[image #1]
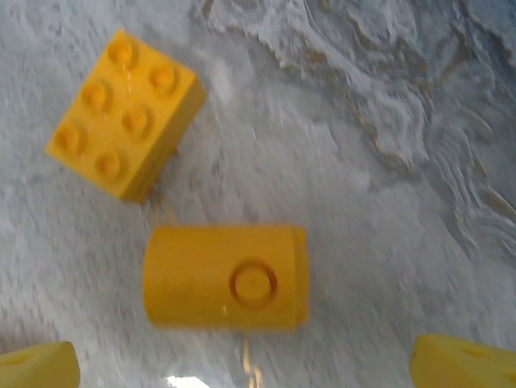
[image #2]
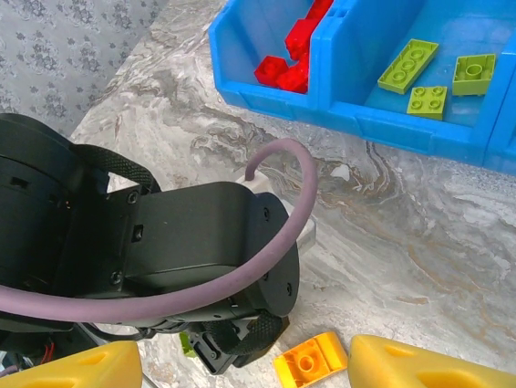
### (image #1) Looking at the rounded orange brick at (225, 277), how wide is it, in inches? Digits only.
1.2

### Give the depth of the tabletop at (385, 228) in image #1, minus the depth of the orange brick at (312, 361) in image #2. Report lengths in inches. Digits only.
-6.7

